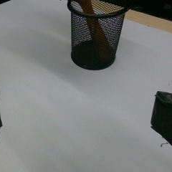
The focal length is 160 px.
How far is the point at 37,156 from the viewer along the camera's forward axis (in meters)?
0.176

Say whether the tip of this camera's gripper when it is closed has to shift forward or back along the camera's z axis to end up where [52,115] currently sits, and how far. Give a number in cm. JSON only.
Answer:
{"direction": "forward", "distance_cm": 10.1}

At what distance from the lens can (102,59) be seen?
0.267 m

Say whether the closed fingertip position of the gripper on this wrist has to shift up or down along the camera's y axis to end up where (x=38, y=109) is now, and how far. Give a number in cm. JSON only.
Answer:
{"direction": "down", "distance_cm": 2.7}

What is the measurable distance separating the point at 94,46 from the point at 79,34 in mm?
29

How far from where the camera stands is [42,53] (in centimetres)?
30.0

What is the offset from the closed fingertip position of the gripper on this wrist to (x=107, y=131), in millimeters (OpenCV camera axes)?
(35, 51, 92)

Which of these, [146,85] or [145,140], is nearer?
[145,140]

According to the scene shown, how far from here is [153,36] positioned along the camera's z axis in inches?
13.83

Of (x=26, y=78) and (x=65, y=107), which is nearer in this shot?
(x=65, y=107)

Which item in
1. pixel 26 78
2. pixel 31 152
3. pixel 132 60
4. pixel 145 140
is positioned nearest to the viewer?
pixel 31 152

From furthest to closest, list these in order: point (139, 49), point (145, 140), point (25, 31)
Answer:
point (25, 31)
point (139, 49)
point (145, 140)

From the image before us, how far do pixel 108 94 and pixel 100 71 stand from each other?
50 millimetres

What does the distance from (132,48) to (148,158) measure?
8.08 inches

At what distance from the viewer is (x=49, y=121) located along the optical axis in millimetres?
207

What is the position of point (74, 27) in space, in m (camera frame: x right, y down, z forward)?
(-0.019, -0.090, 0.239)

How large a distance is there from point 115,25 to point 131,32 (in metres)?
0.149

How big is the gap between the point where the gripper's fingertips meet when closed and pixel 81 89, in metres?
0.134

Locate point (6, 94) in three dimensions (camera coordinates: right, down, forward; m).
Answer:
(-0.125, 0.013, 0.230)

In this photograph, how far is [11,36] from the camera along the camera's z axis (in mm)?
333

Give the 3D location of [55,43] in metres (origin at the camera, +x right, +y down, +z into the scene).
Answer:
(-0.065, -0.090, 0.323)

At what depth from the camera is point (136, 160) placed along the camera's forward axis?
0.185 meters

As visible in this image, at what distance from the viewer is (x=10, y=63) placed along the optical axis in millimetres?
277

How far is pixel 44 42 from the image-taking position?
32.4 cm

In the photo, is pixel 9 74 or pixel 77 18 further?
pixel 9 74

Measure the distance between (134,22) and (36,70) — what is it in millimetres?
266

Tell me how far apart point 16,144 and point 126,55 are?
0.240 metres
